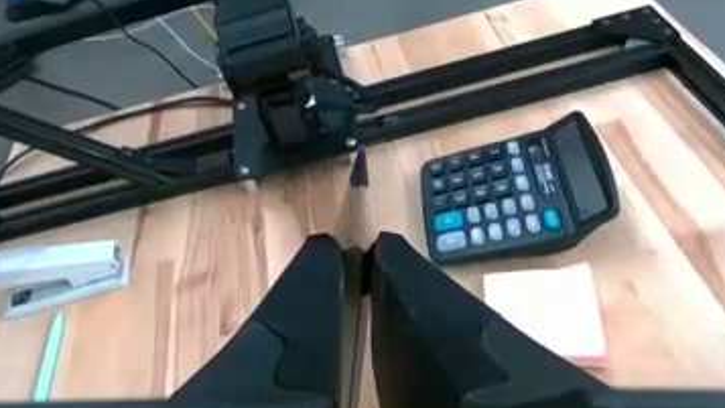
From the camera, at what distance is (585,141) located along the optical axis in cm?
55.3

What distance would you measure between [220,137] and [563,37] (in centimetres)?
37.8

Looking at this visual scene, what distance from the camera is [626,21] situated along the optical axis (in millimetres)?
694

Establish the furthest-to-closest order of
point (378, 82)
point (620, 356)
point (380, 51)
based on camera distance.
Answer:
point (380, 51)
point (378, 82)
point (620, 356)

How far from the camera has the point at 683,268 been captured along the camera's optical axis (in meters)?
0.508

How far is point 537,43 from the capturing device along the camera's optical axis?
2.297ft

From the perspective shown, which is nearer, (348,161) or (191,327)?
(191,327)

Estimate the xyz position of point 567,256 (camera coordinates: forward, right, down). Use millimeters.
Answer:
(532, 157, 39)

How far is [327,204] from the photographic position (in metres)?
0.621

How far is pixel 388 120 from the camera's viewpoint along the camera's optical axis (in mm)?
665

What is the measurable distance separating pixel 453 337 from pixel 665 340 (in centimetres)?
45.1

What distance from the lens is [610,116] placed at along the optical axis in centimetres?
63.3

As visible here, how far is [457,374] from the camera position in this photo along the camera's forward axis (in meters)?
0.064

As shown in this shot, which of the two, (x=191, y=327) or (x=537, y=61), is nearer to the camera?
(x=191, y=327)

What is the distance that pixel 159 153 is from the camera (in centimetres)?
69.1

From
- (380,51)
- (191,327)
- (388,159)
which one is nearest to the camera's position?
(191,327)

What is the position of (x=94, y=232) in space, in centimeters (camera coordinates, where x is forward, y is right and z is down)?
(65.5, -27.6, 2.9)

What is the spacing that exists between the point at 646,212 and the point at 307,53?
1.032ft

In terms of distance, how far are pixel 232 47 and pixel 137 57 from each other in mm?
2116

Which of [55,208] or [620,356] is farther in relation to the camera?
[55,208]

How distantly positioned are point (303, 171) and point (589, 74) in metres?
0.298

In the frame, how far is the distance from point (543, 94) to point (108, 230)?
1.499ft

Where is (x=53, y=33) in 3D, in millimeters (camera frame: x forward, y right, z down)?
(895, -448, -247)
